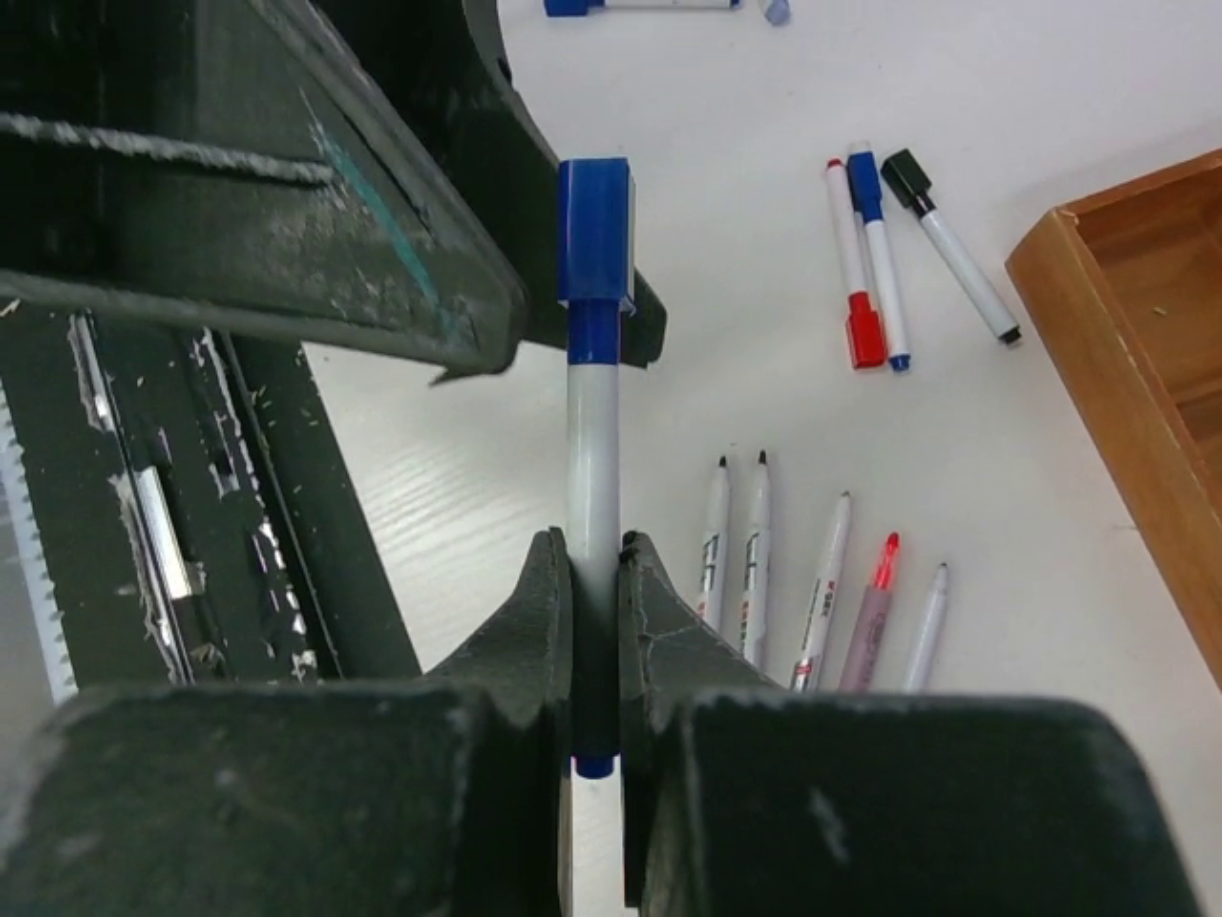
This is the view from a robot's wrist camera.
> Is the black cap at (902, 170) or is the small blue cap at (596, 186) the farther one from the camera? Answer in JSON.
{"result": "black cap"}
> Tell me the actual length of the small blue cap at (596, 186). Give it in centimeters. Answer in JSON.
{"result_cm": 2.3}
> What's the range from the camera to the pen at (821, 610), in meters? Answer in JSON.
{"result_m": 0.312}
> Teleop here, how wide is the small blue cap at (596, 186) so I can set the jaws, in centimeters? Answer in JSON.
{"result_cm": 1.2}
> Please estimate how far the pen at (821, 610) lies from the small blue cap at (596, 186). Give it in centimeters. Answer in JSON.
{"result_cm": 23.7}
